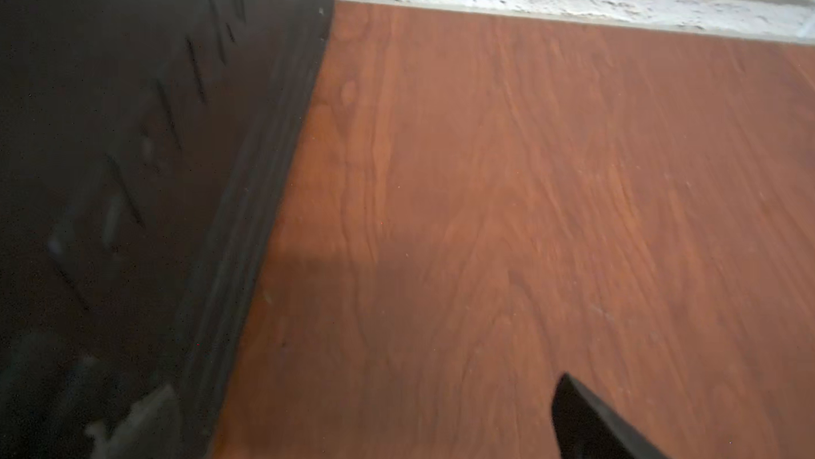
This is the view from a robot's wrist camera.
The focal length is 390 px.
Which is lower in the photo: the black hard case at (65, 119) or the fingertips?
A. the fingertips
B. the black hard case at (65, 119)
A
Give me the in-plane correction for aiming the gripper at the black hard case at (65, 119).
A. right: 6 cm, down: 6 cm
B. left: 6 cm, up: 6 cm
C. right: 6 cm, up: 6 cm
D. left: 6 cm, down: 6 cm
B
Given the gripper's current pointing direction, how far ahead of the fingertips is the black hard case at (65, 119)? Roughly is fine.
1 cm
